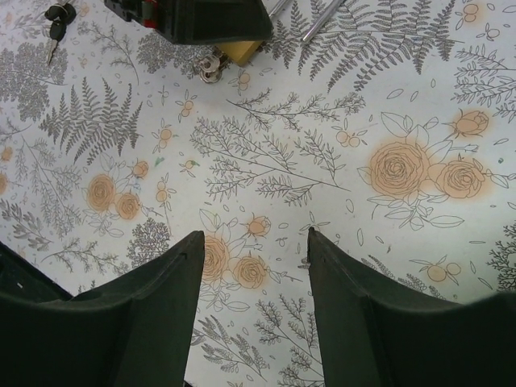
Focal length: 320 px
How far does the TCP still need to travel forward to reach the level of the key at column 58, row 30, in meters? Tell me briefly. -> Approximately 0.315 m.
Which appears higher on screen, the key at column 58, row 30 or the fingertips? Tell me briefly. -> The key at column 58, row 30 is higher in the photo.
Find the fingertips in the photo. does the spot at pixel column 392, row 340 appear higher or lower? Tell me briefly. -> In the photo, the spot at pixel column 392, row 340 appears lower than the fingertips.
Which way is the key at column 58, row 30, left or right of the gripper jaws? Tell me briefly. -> Left, I think.
